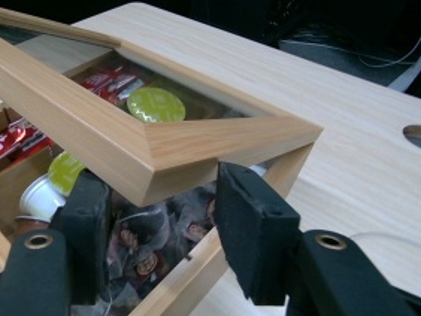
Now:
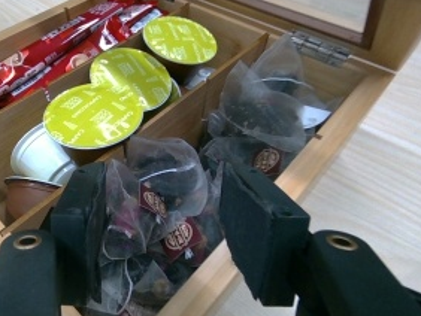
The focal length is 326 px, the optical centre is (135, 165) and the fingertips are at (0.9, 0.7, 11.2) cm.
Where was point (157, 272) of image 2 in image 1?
[131, 291]
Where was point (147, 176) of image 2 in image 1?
[124, 218]
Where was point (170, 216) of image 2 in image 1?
[142, 249]
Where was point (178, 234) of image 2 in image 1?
[147, 263]
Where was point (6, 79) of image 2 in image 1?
[19, 138]
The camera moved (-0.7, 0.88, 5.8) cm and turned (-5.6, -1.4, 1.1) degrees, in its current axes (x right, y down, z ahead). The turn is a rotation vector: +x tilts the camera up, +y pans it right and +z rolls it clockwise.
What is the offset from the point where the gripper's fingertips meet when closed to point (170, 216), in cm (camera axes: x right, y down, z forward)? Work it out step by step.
Same point in image 1: (142, 249)
Lens distortion: small
Corrected for the turn = (142, 249) rotated by (5.6, 1.4, -1.1) degrees = (151, 216)
Parallax in x = 151 − 170 = -19 px
Pixels from centre = 151 − 135 = 16 px
Depth = (focal length × move right − pixels from centre × move ahead) ÷ parallax = (326 × (-0.7) − 16 × 5.8) ÷ (-19) = (-228.2 − 92.8) ÷ (-19) = -321 ÷ (-19) = 16.9 cm
Right of the camera = (x − centre x) × depth ÷ focal length = (170 − 135) × 16.9 ÷ 326 = 1.8 cm
Down from the camera = (y − centre y) × depth ÷ focal length = (216 − 165) × 16.9 ÷ 326 = 2.6 cm
Offset = (right, down, depth) − fingertips = (1.8, 2.6, 16.9) − (0.9, 0.7, 11.2) = (0.9, 1.9, 5.7) cm
Between the fingers? no
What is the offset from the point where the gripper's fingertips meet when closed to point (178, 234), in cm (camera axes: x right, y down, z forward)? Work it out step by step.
Same point in image 1: (147, 263)
Lens distortion: small
Corrected for the turn = (147, 263) rotated by (5.6, 1.4, -1.1) degrees = (156, 229)
Parallax in x = 156 − 178 = -22 px
Pixels from centre = 156 − 135 = 21 px
Depth = (focal length × move right − pixels from centre × move ahead) ÷ parallax = (326 × (-0.7) − 21 × 5.8) ÷ (-22) = (-228.2 − 121.8) ÷ (-22) = -350 ÷ (-22) = 15.9 cm
Right of the camera = (x − centre x) × depth ÷ focal length = (178 − 135) × 15.9 ÷ 326 = 2.1 cm
Down from the camera = (y − centre y) × depth ÷ focal length = (234 − 165) × 15.9 ÷ 326 = 3.4 cm
Offset = (right, down, depth) − fingertips = (2.1, 3.4, 15.9) − (0.9, 0.7, 11.2) = (1.2, 2.7, 4.7) cm
Between the fingers? no
